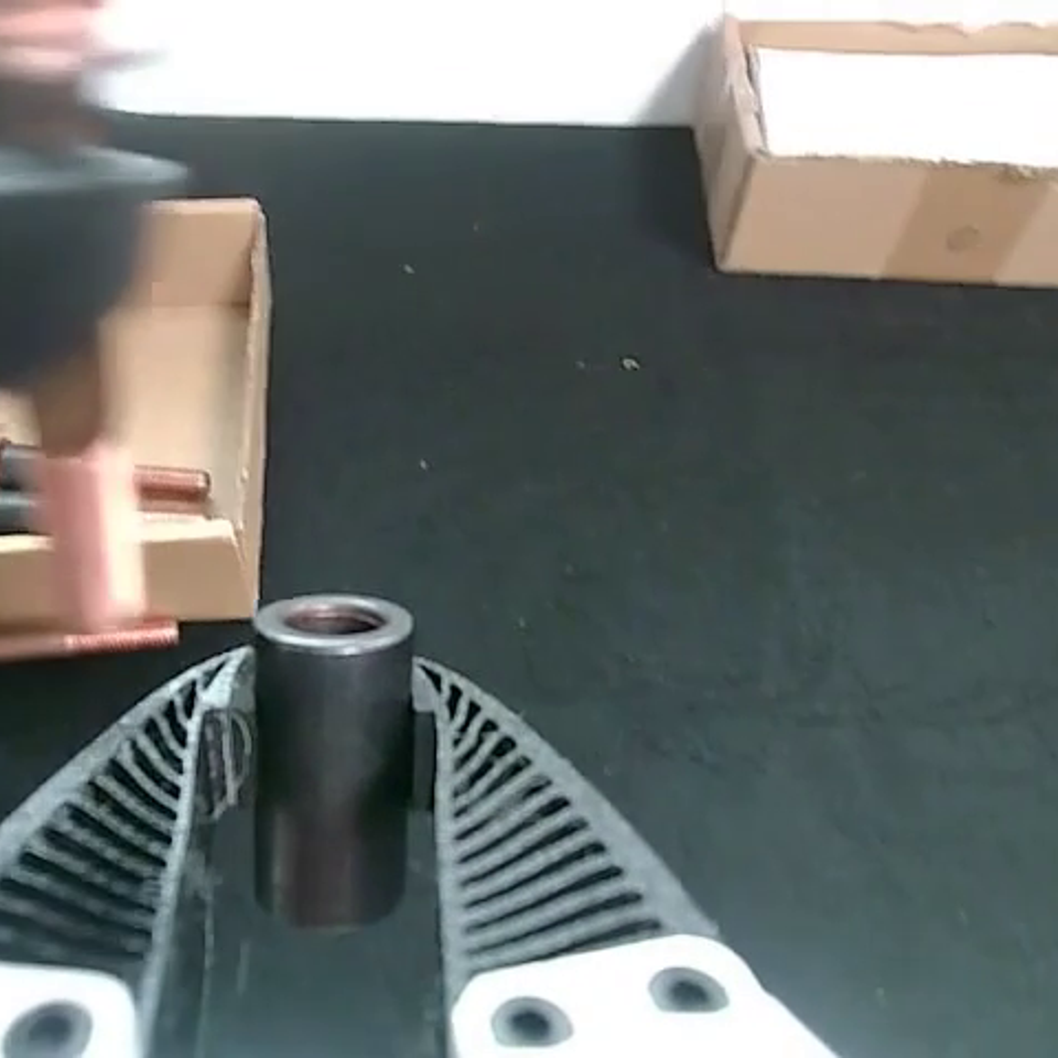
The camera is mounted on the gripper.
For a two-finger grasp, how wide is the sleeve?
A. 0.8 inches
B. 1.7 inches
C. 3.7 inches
A
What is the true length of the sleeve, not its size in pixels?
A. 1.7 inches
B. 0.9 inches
A
